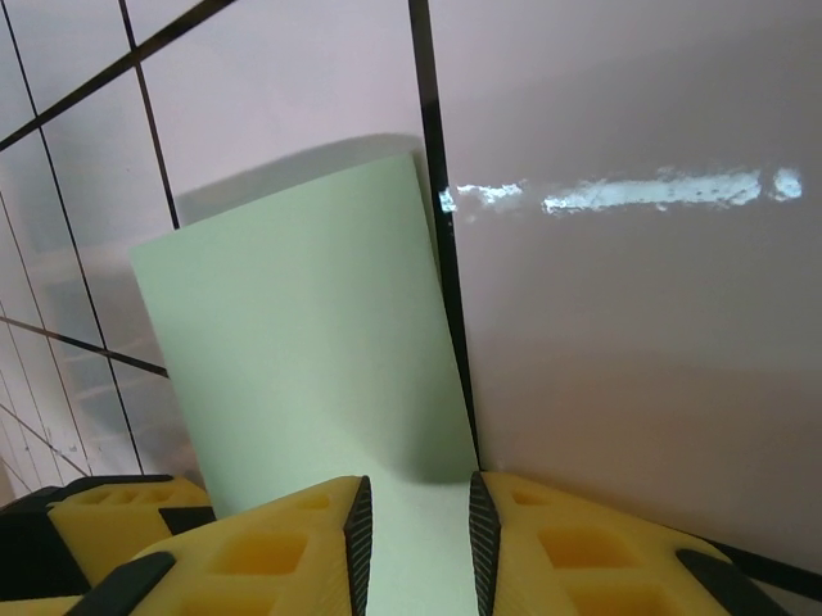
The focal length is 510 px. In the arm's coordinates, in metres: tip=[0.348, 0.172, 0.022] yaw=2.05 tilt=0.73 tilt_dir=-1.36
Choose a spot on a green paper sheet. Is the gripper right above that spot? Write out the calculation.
Green paper sheet: at (296, 302)
Going straight down, the gripper lands at: (451, 478)
Gap right in the picture ~ -0.040 m
Gap up in the picture ~ 0.030 m
Picture right, in the arm's axes = (cos(yaw), sin(yaw)) = (cos(2.05), sin(2.05)) = (-0.461, 0.887)
Picture up, in the arm's axes = (-sin(yaw), cos(yaw)) = (-0.887, -0.461)
Move = gap right * picture right + gap up * picture up = -0.040 * (-0.461, 0.887) + 0.030 * (-0.887, -0.461) = (-0.008, -0.049) m
Goal = tip + move = (0.348, 0.172) + (-0.008, -0.049) = (0.340, 0.123) m
Distance to move = sqrt((-0.008)**2 + (-0.049)**2) = 0.050 m
Lined up (within 0.02 m)? 0.050 >= 0.02, so no
